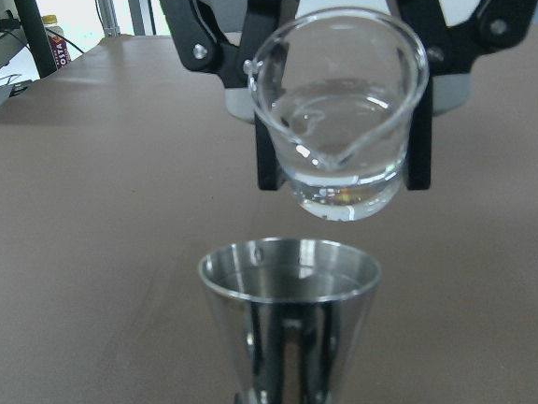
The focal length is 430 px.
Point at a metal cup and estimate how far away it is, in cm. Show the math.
Position in the image: (284, 348)
Edge pixels: (217, 321), (363, 321)
Apparent size = 363 - 217 = 146 px
Actual size ~ 4.7 cm
Distance from the camera = focal length * actual size / apparent size = 430 * 4.7 / 146 = 13.8 cm
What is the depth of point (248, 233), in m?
0.425
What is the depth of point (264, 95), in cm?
13.7
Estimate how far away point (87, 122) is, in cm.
69.1
